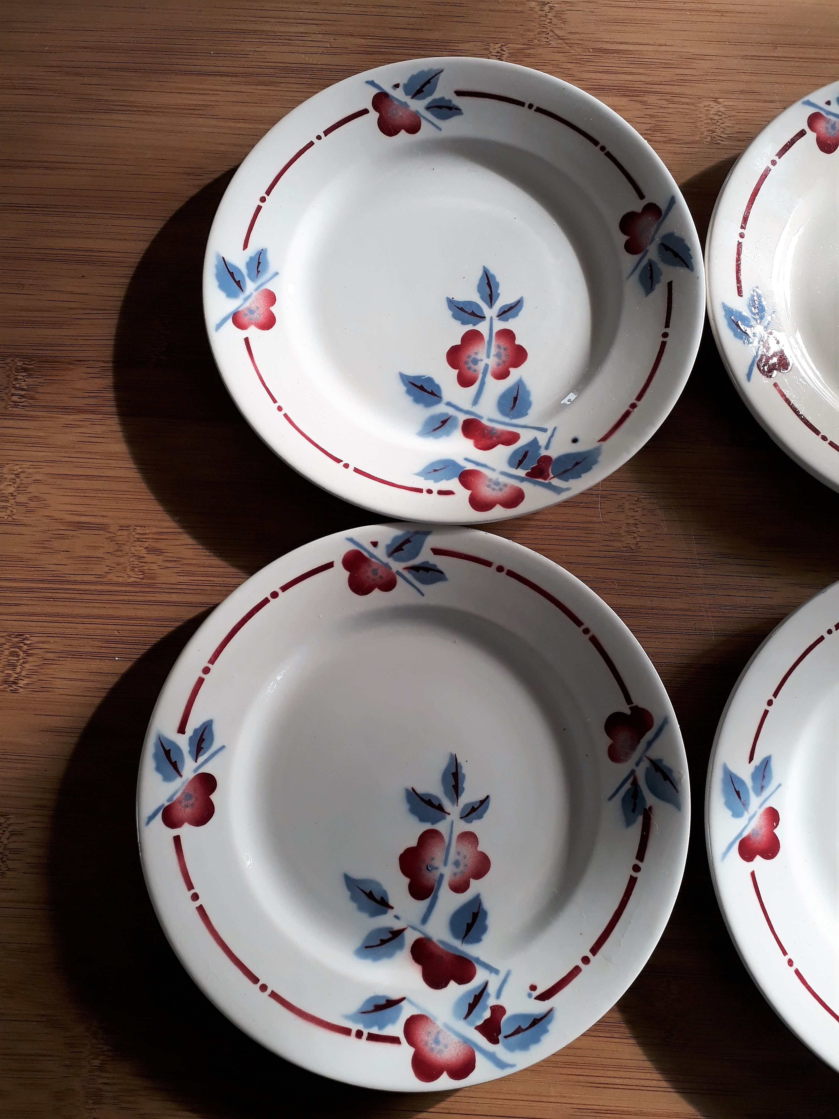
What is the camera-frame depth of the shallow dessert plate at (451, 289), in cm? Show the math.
Opposite edges: (202, 289), (702, 289)
Real size across the line of sight ≈ 20.4 cm
Size in pixels = 702 - 202 = 500 px
Focal length ≈ 870 px
Depth = focal length · real size / size in pixels = 870 · 20.4 / 500 = 35.5 cm
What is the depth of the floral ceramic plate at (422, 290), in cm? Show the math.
Opposite edges: (202, 290), (703, 290)
Real size across the line of sight ≈ 20.5 cm
Size in pixels = 703 - 202 = 501 px
Depth = focal length · real size / size in pixels = 870 · 20.5 / 501 = 35.6 cm
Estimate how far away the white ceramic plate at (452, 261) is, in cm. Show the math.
Opposite edges: (202, 289), (703, 289)
Real size across the line of sight ≈ 20.4 cm
Size in pixels = 703 - 202 = 501 px
Depth = focal length · real size / size in pixels = 870 · 20.4 / 501 = 35.4 cm
